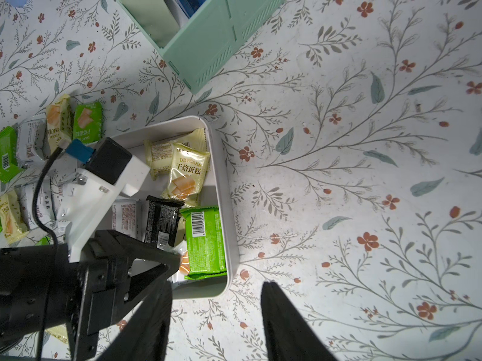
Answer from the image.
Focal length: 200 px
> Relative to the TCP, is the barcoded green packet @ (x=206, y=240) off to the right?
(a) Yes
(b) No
(b)
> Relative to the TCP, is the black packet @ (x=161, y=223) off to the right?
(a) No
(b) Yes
(a)
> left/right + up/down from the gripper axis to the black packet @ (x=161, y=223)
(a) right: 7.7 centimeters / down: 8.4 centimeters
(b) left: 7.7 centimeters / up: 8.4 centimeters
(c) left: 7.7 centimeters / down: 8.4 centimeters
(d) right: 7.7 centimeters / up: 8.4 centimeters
(c)
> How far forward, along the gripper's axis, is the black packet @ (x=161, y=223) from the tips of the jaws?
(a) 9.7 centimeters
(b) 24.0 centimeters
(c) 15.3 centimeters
(c)
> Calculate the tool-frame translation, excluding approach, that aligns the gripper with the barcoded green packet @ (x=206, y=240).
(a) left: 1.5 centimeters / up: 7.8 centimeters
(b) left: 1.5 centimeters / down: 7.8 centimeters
(b)
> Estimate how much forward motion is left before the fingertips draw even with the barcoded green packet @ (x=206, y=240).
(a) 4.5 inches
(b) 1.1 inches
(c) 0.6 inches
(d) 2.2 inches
(a)
